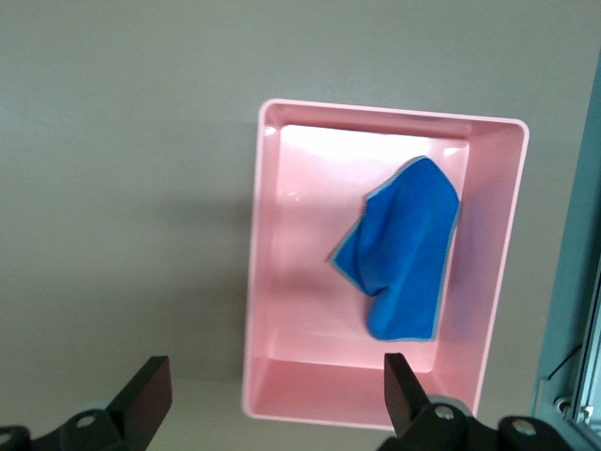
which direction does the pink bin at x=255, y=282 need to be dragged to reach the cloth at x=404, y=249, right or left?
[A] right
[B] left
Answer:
[A]
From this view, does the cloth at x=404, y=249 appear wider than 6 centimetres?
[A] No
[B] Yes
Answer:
[B]
